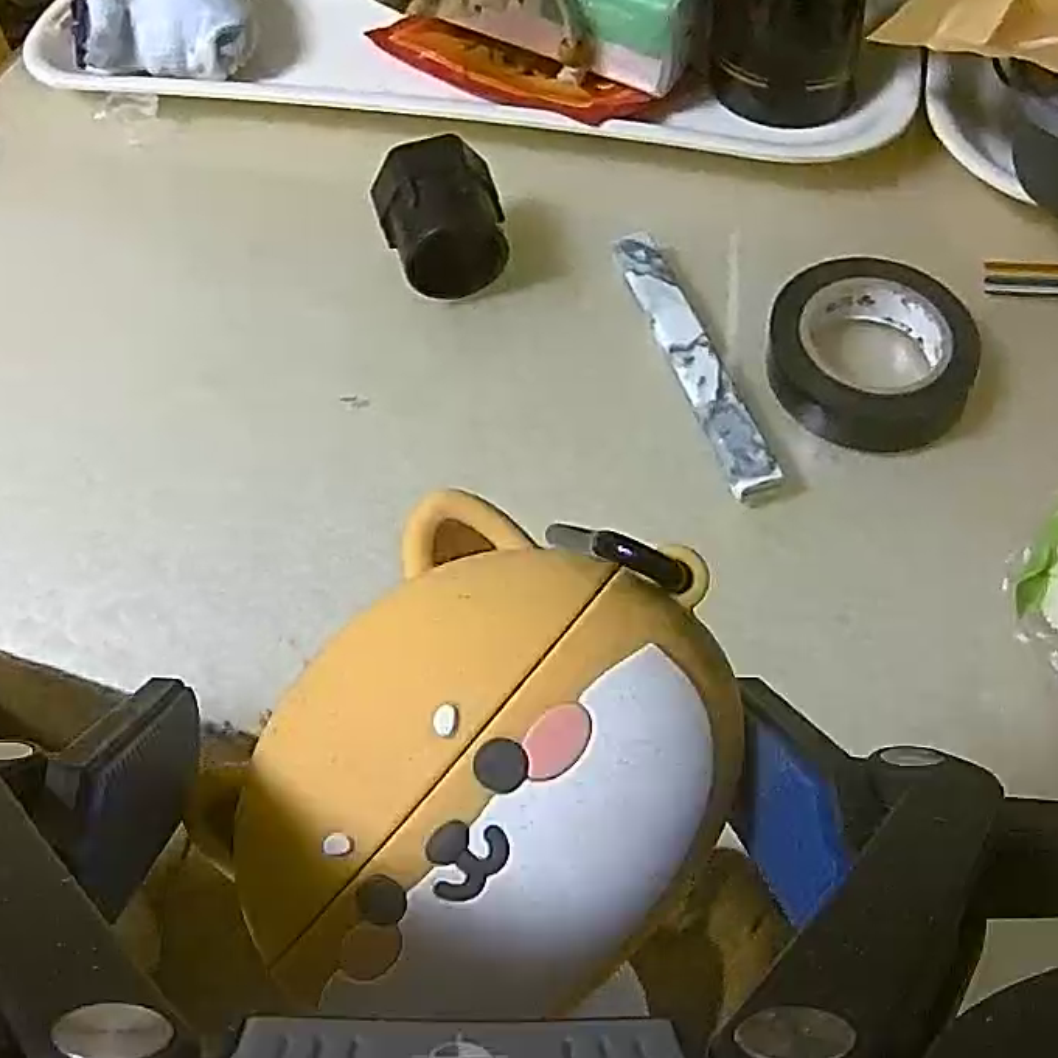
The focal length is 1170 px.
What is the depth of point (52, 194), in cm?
48.9
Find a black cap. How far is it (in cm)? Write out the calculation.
Pixel: (437, 215)
Edges: (415, 140), (467, 296)
Apparent span = √((467 - 415)² + (296 - 140)²) = 164 px
Actual span ≈ 5.9 cm
Distance = focal length · actual span / apparent span = 1170 · 5.9 / 164 = 42.1 cm
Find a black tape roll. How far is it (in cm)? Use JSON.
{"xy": [870, 348], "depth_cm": 38.1}
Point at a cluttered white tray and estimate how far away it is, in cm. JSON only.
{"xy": [344, 75], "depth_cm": 50.5}
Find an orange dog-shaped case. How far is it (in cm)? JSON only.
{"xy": [483, 788], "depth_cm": 10.9}
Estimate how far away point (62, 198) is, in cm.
48.6
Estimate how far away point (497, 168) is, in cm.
45.7
